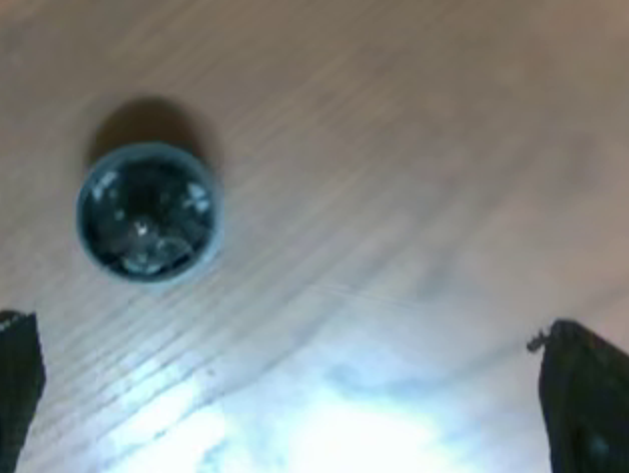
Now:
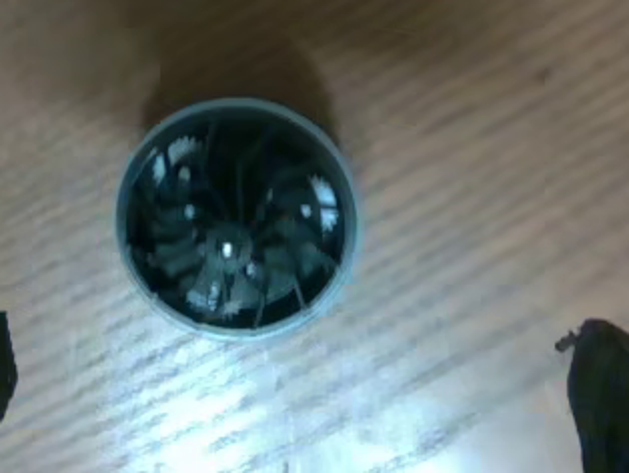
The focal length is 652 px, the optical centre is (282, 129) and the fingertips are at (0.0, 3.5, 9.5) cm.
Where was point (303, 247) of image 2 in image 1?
[187, 223]
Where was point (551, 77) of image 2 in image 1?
[333, 98]
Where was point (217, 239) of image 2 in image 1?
[136, 226]
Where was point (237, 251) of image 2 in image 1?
[149, 231]
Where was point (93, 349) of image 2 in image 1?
[74, 316]
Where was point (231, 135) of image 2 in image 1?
[136, 167]
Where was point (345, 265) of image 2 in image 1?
[216, 229]
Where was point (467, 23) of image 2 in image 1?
[275, 74]
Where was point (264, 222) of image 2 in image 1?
[163, 212]
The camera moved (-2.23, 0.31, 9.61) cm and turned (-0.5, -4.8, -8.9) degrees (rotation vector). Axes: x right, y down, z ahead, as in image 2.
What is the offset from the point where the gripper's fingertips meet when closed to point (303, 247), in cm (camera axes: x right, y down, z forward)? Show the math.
Same point in image 1: (187, 223)
Lens distortion: small
Corrected for the turn = (187, 223) rotated by (0.5, 4.8, 8.9) degrees = (229, 205)
Parallax in x = 229 − 303 = -74 px
Pixels from centre = 229 − 282 = -53 px
Depth = (focal length × move right − pixels from centre × move ahead) / parallax = (652 × (-2.23) − (-53) × 9.61) / (-74) = (-1453.96 − (-509.33)) / (-74) = -944.63 / (-74) = 12.8 cm
Right of the camera = (x − centre x) × depth / focal length = (303 − 282) × 12.8 / 652 = 0.4 cm
Down from the camera = (y − centre y) × depth / focal length = (247 − 129) × 12.8 / 652 = 2.3 cm
From the fingertips = (right, down, depth) − fingertips = (0.4, 2.3, 12.8) − (0.0, 3.5, 9.5) = (0.4, -1.2, 3.3) cm
Would closing now pinch that exact spot? no
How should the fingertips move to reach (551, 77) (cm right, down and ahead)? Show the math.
Same point in image 1: (333, 98)
Lens distortion: small
Corrected for the turn = (333, 98) rotated by (0.5, 4.8, 8.9) degrees = (393, 105)
Parallax in x = 393 − 551 = -158 px
Pixels from centre = 393 − 282 = 111 px
Depth = (focal length × move right − pixels from centre × move ahead) / parallax = (652 × (-2.23) − 111 × 9.61) / (-158) = (-1453.96 − 1066.71) / (-158) = -2520.67 / (-158) = 16.0 cm
Right of the camera = (x − centre x) × depth / focal length = (551 − 282) × 16.0 / 652 = 6.6 cm
Down from the camera = (y − centre y) × depth / focal length = (77 − 129) × 16.0 / 652 = -1.3 cm
From the fingertips = (right, down, depth) − fingertips = (6.6, -1.3, 16.0) − (0.0, 3.5, 9.5) = (6.6, -4.8, 6.5) cm
Would closing now pinch that exact spot? no
